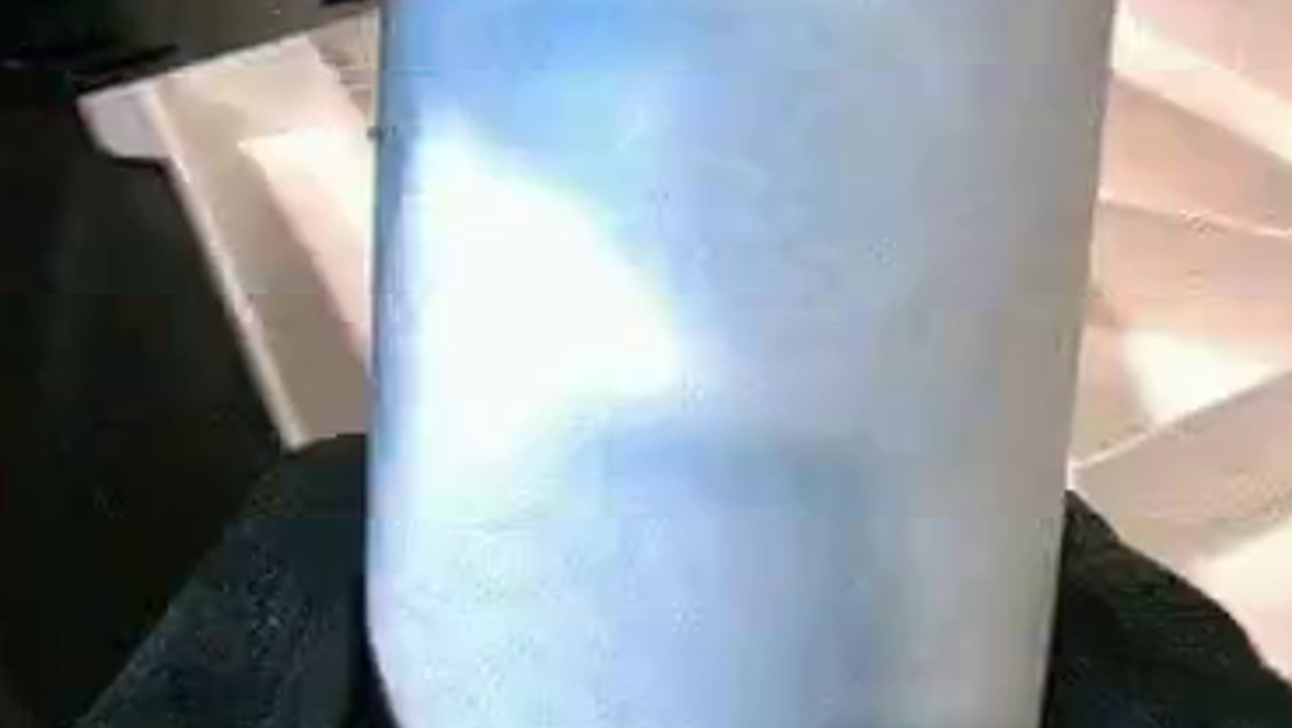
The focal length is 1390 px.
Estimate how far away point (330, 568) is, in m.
0.083
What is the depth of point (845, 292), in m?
0.069
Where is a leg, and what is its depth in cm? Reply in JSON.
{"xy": [737, 341], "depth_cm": 6.9}
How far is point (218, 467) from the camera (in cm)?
32.4
